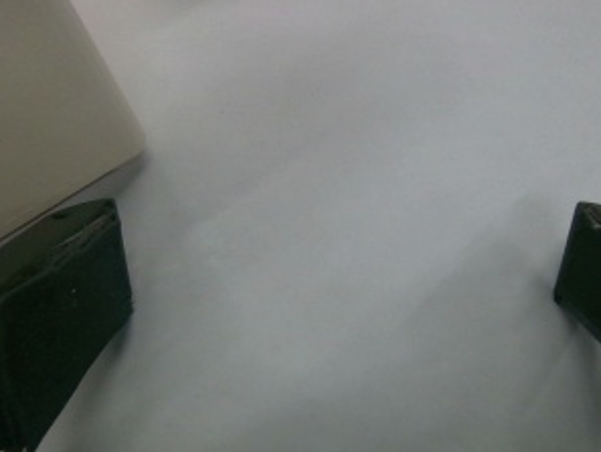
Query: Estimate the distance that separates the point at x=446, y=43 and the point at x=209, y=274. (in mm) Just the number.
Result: 92
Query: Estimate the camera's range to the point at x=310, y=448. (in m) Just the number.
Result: 0.084
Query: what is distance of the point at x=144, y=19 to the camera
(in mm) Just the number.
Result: 127
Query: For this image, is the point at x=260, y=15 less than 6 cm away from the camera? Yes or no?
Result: No.
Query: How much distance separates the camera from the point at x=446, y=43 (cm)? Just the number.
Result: 12.5
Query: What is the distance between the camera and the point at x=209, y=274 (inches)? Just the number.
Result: 3.8
